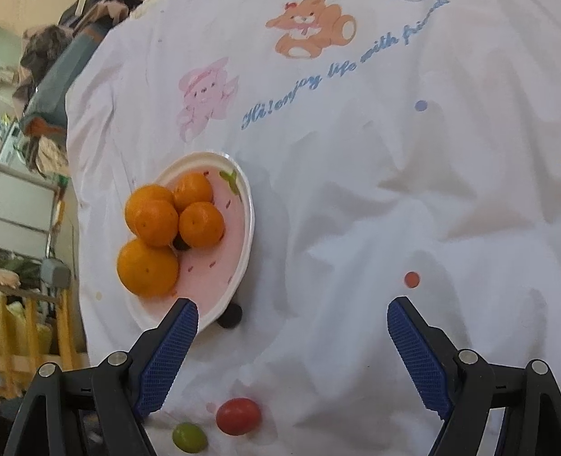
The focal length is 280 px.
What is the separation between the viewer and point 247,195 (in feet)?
0.747

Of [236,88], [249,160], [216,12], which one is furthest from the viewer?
[216,12]

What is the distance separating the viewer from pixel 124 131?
0.408 metres

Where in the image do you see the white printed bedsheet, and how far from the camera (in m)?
(394,207), 0.185 m

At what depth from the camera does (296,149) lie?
23.3 centimetres

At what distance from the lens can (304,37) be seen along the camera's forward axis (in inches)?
10.74

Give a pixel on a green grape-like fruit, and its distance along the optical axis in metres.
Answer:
[189,437], 0.184 metres

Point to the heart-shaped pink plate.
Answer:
[238, 252]

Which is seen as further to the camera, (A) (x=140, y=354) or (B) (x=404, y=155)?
(B) (x=404, y=155)

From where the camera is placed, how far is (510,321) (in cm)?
11.6

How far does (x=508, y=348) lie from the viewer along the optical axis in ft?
0.363

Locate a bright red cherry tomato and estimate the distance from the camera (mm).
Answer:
(238, 416), 170 mm

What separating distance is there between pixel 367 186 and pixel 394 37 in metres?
0.169

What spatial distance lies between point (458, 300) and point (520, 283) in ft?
0.150

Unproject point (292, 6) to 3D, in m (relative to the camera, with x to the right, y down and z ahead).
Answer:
(0.013, -0.313, 0.300)

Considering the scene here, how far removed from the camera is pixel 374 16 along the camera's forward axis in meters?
0.231

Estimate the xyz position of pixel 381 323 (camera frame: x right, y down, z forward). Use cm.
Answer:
(6.3, 6.0, 15.9)

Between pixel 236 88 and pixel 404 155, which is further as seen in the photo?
pixel 236 88

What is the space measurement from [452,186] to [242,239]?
0.174m

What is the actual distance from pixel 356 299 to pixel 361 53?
0.231 meters

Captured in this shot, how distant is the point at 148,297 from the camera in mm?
255
